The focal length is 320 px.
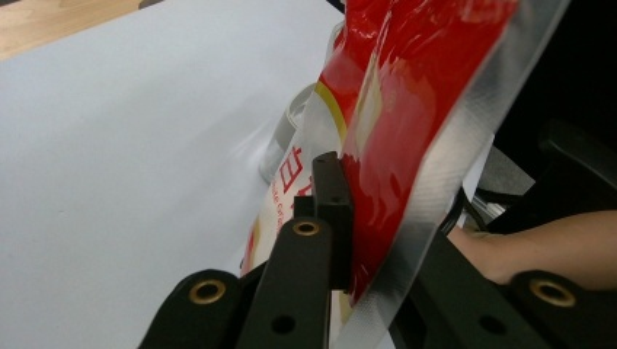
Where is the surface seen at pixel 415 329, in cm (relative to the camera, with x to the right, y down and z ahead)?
(2.2, 3.2, 6.3)

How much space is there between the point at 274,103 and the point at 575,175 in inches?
17.34

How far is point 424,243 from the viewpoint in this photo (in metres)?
0.062

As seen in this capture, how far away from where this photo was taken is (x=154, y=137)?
12.67 inches

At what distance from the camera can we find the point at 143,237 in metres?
0.273

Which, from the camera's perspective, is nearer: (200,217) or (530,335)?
(530,335)

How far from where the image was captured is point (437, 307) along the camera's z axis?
2.12 inches

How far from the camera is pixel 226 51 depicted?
0.416 m

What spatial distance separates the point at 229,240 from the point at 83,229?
0.120m

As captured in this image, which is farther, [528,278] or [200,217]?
[200,217]

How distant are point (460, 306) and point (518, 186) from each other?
194.9 centimetres

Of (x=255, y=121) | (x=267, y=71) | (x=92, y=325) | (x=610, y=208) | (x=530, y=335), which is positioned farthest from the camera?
(x=610, y=208)

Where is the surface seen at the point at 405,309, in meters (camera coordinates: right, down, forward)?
(0.021, 0.029, 0.067)

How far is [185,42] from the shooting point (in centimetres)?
39.9

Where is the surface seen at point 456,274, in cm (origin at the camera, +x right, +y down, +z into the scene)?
(2.9, 1.9, 6.1)

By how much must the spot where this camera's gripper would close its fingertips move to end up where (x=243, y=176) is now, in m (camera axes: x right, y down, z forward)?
(-0.078, -0.004, 0.225)

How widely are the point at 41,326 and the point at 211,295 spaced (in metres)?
0.248

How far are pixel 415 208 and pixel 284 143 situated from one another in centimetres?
22.6

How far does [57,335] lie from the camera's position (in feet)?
0.730

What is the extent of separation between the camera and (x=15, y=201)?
252mm

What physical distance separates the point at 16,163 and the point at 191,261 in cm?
16.8

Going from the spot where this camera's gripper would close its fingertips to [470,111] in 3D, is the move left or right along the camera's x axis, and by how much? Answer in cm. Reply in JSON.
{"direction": "right", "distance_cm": 1.8}

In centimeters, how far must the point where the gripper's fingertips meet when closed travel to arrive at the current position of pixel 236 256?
21.0

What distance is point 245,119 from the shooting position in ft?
1.227

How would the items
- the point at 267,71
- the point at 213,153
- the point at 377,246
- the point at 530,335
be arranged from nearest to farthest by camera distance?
the point at 530,335 → the point at 377,246 → the point at 213,153 → the point at 267,71

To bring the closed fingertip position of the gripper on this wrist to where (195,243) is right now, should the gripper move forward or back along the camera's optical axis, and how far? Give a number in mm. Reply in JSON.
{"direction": "forward", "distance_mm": 175}

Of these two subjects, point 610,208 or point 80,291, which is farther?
point 610,208
